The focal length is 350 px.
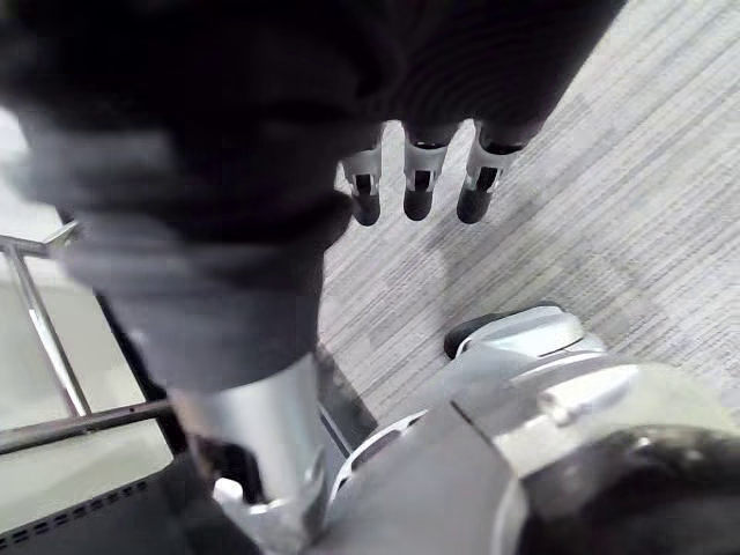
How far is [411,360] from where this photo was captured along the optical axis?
2.002ft

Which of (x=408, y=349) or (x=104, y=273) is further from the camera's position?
(x=408, y=349)

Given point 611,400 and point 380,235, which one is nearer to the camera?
point 611,400

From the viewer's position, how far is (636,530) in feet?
0.317

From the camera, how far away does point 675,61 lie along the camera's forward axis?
51.0 cm

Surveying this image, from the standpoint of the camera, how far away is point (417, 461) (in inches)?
4.55

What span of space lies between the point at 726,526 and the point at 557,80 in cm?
12.2

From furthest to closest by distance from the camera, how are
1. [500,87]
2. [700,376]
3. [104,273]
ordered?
1. [700,376]
2. [500,87]
3. [104,273]

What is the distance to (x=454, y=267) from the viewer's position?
59.8cm

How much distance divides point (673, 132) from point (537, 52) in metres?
0.637

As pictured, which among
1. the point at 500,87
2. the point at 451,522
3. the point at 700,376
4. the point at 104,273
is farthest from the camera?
the point at 700,376

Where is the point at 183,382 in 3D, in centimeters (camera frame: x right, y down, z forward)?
(-3.2, 1.6, 6.3)

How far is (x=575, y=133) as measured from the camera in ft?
1.805

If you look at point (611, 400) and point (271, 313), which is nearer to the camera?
point (271, 313)

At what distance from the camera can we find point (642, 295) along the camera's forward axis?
50.4 cm

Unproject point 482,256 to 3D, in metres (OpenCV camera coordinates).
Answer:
(0.205, -0.057, 0.584)

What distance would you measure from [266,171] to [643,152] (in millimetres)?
664

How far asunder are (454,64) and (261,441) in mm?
81

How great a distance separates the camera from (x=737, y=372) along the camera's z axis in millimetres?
458

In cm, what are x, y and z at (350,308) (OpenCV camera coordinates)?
(-1.7, 3.3, 65.4)

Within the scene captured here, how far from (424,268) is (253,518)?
563 mm

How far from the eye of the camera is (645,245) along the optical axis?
1.663 feet

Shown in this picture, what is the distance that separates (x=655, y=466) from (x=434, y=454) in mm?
64
